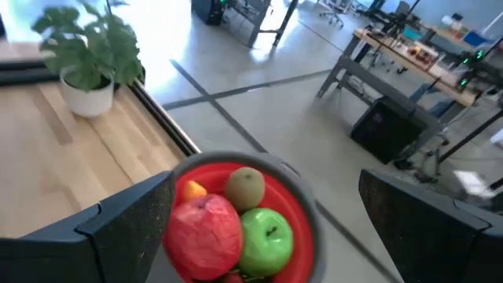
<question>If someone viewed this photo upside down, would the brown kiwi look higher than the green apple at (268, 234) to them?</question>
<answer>no</answer>
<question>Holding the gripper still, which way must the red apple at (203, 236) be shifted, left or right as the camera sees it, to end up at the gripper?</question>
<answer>right</answer>
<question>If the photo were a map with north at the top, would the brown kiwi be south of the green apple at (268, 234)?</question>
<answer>no</answer>
